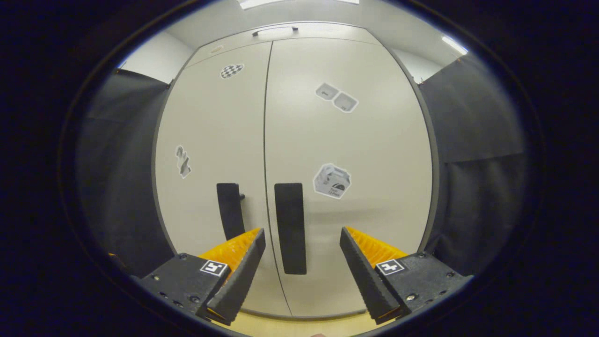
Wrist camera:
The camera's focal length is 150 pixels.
[request] Where along the depth axis is the point at column 380, row 136, counting from the camera?
[reply] 0.181 m
[request] Tell me the distance between the point at column 326, row 67 and the point at column 380, row 136.
[reply] 0.155 m
[request] Depth estimate for the point at column 326, row 67, please.
[reply] 0.185 m
[request] How far from the camera would you say the point at column 416, row 102 is?
[reply] 0.173 m
